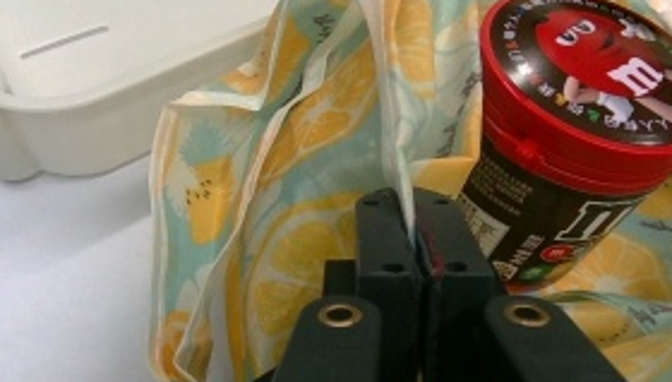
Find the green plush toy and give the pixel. I can't see the green plush toy here.
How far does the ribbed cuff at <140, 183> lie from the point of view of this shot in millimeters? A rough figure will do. I don't see any ribbed cuff in this image.
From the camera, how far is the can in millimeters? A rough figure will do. Depth: 121 millimeters.
